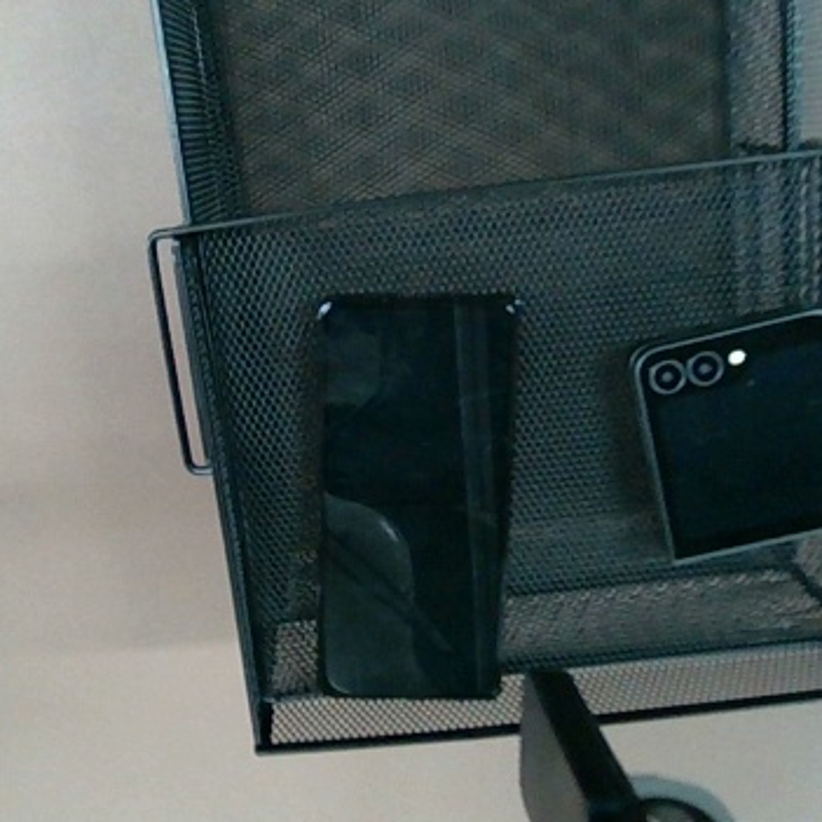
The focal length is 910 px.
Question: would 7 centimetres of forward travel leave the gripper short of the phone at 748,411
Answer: yep

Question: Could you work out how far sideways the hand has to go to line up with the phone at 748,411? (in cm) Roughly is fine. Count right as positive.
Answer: 16

